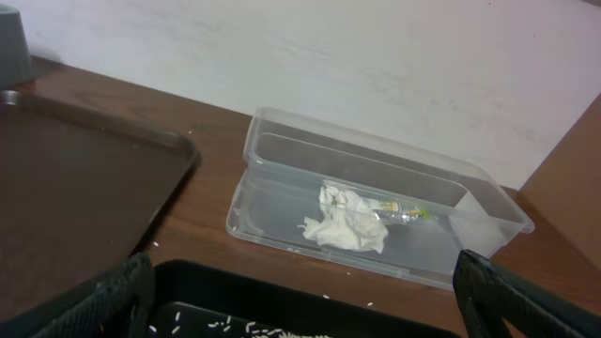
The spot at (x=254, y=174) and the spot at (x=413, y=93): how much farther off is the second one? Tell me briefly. It's 26.4 cm farther away.
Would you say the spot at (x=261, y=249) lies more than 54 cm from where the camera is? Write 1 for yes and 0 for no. 0
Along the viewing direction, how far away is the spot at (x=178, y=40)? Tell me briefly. Around 53.3 cm.
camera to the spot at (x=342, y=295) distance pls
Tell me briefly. About 30.1 cm from the camera.
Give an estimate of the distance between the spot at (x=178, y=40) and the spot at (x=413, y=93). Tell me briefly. The distance is about 43.2 cm.
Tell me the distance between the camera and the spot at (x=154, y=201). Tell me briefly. Maybe 33.4 cm.
